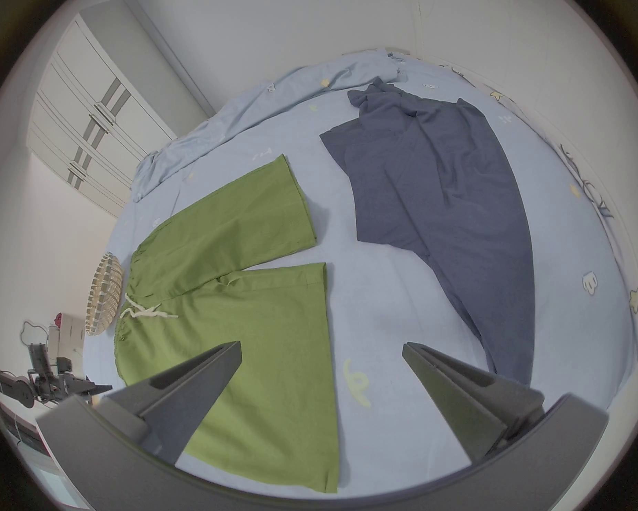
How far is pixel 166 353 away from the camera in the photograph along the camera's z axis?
20.7 centimetres

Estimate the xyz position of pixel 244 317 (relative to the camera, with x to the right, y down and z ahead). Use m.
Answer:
(-0.093, 0.077, 0.205)

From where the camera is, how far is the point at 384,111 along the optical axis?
0.292 metres

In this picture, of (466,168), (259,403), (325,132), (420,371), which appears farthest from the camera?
(325,132)

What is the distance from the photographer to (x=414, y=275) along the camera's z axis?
6.93 inches

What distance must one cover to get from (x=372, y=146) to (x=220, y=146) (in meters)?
0.517

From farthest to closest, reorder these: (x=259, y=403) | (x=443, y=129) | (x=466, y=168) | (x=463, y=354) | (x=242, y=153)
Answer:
(x=242, y=153)
(x=443, y=129)
(x=466, y=168)
(x=259, y=403)
(x=463, y=354)

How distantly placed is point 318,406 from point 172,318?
259 mm

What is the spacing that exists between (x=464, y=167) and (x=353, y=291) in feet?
0.816

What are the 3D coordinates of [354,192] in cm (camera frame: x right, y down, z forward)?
(5.1, -9.0, 24.5)

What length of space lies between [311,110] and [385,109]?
23.1 centimetres

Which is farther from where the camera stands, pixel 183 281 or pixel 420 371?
pixel 183 281

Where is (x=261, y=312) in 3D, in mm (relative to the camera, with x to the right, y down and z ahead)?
(-69, 68, 201)

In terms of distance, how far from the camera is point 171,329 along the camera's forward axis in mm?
222

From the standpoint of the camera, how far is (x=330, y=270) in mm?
207

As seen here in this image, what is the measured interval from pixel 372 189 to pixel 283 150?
23.9 centimetres

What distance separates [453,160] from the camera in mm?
216

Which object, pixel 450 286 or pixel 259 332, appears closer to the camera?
pixel 450 286

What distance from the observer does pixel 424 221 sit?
0.605ft

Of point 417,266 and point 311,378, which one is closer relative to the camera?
point 311,378

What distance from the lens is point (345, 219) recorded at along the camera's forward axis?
0.760 feet

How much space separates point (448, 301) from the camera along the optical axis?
155 millimetres

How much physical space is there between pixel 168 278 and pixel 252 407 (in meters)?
0.226
